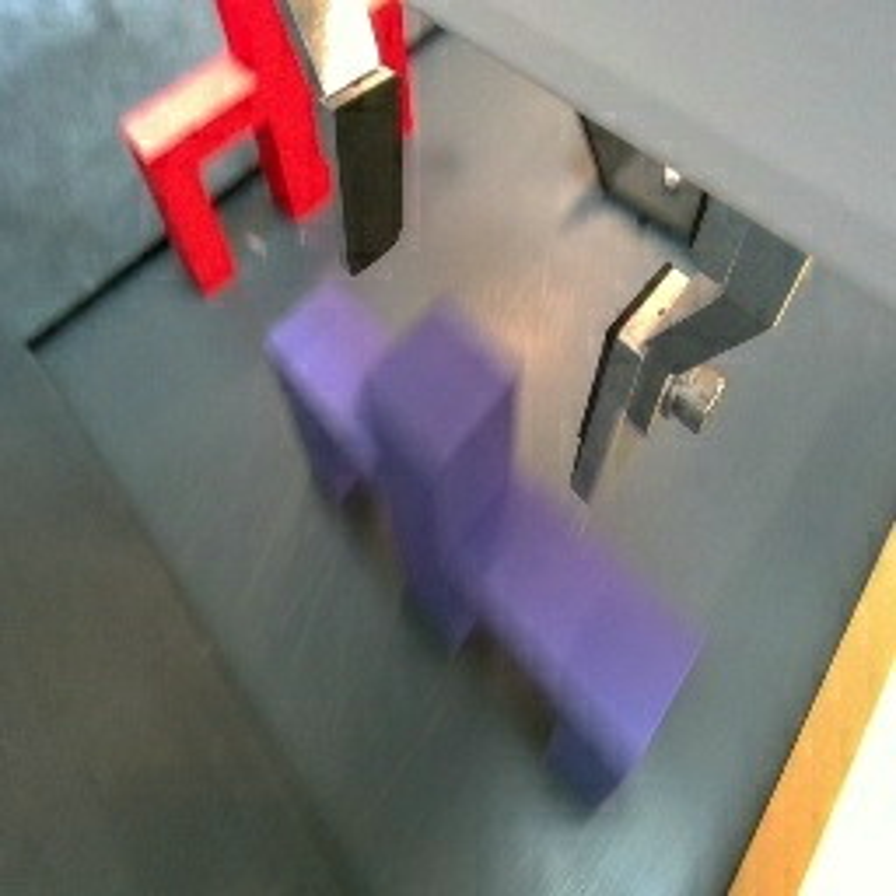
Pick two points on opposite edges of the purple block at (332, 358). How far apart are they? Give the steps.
True size ≈ 6.2 cm
Opposite edges: (308, 296), (374, 466)
Apparent size = √((374 − 308)² + (466 − 296)²) = 182 px
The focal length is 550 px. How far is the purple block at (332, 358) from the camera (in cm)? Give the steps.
Distance = focal length × true size ÷ apparent size = 550 × 6.2 ÷ 182 = 18.7 cm
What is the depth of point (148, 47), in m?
0.314
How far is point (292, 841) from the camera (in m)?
0.173
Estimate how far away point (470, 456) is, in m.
0.141
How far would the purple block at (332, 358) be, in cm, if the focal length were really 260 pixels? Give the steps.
Distance = focal length × true size ÷ apparent size = 260 × 6.2 ÷ 182 = 8.9 cm
